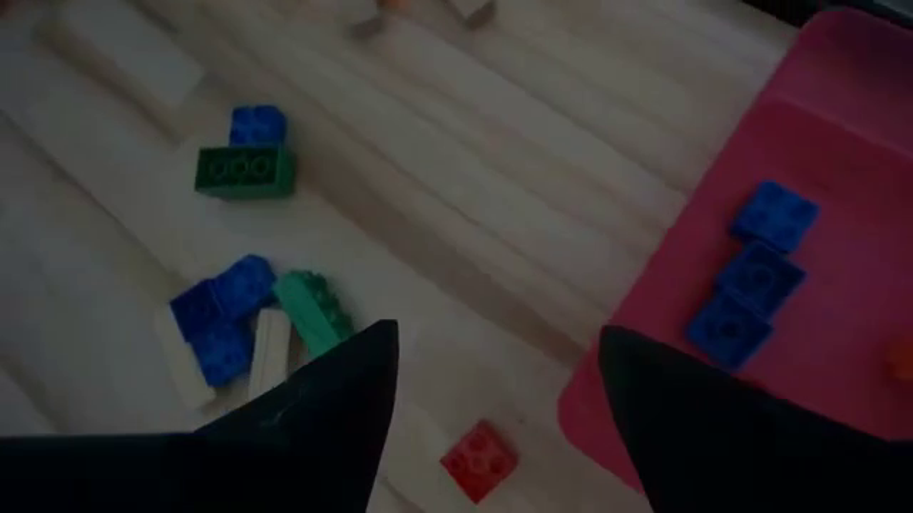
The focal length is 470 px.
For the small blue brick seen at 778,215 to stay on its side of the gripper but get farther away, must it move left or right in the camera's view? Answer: right
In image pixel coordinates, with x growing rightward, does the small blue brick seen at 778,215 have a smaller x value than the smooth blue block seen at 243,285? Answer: no
